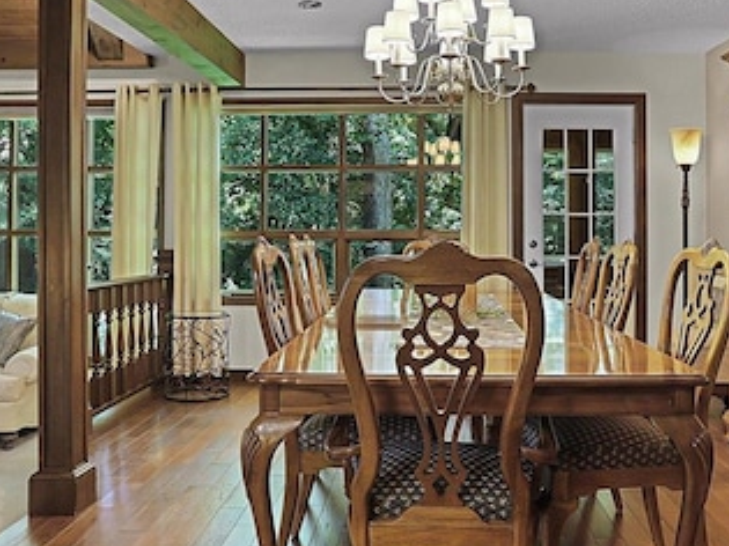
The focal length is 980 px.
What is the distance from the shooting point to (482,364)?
2163 mm

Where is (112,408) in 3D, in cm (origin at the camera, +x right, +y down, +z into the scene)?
(-154, 83, 619)

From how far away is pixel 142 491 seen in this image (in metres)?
4.22

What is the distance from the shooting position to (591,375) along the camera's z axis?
2.32 meters

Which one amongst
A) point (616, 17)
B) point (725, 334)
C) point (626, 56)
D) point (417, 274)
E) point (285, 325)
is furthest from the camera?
point (626, 56)

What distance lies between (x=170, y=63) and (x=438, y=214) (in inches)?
89.7

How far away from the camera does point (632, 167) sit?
23.4 ft

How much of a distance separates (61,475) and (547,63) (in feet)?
15.2

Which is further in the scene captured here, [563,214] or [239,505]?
[563,214]

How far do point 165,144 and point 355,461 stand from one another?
17.0 ft

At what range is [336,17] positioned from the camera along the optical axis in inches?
234

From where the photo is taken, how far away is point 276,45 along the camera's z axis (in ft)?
22.6

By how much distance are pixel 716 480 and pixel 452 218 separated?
3527mm

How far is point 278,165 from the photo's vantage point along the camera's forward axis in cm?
747

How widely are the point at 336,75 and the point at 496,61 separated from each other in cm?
336

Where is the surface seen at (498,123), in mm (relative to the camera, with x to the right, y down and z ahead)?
(964, -1071, 6955)

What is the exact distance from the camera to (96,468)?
4410mm

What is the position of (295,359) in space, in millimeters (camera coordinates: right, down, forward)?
(-178, 224, 2580)

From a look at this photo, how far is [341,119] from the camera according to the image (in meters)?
7.43

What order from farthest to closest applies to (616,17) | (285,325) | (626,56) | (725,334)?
(626,56), (616,17), (285,325), (725,334)

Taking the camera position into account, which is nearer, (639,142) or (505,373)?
(505,373)

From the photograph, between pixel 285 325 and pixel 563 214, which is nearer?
pixel 285 325

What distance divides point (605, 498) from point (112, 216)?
438cm
